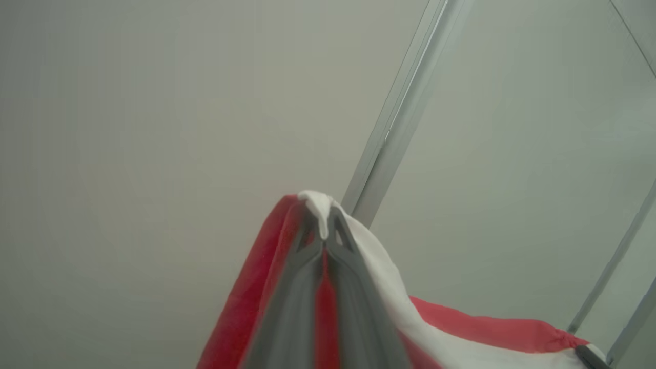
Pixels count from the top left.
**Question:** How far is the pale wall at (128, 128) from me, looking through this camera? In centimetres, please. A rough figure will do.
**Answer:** The camera is 28 centimetres from the pale wall at (128, 128).

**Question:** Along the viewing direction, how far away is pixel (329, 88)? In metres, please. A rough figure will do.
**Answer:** I'd say 0.36 metres.

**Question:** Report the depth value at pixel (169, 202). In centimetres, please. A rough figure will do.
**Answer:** I'd estimate 32 centimetres.

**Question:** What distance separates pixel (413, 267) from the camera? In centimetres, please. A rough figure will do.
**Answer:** I'd estimate 54 centimetres.

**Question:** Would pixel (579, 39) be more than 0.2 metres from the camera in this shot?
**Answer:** Yes

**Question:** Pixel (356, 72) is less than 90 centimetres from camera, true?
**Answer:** Yes

